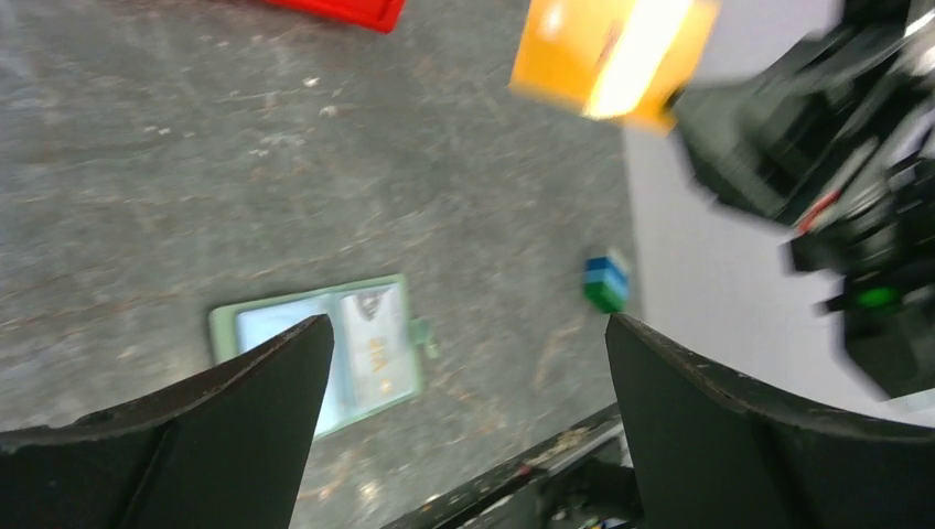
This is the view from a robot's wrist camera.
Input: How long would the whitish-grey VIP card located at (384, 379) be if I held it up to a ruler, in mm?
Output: 91 mm
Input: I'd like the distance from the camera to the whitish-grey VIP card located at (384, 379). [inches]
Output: 14.8 in
